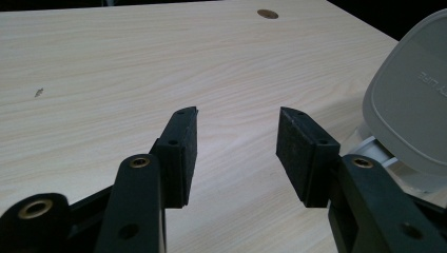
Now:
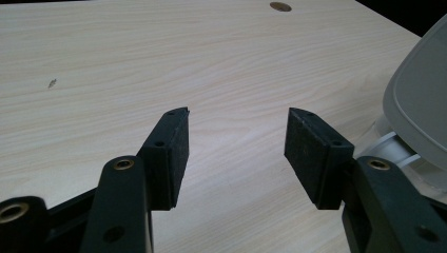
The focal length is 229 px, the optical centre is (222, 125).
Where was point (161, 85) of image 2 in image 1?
[150, 93]
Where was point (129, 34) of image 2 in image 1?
[117, 42]
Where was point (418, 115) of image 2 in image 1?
[393, 120]
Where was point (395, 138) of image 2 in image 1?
[375, 142]
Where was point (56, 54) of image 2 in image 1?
[43, 63]
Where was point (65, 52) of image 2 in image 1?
[53, 60]
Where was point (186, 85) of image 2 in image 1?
[175, 93]
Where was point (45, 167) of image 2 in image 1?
[32, 177]
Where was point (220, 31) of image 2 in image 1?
[209, 38]
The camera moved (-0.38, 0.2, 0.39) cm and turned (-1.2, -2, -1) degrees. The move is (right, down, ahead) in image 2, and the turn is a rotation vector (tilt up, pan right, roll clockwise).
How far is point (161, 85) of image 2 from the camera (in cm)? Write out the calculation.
In image 1: (150, 93)
Lens distortion: small
Without the rotation = (150, 93) rotated by (1.2, 2, 1) degrees = (159, 87)
Shift in x = 159 - 161 = -2 px, too small to triangulate
Depth by eye ≈ 28.2 cm
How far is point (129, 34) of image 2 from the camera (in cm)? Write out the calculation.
In image 1: (117, 42)
Lens distortion: small
Without the rotation = (117, 42) rotated by (1.2, 2, 1) degrees = (127, 36)
Shift in x = 127 - 129 = -2 px, too small to triangulate
Depth by eye ≈ 34.6 cm
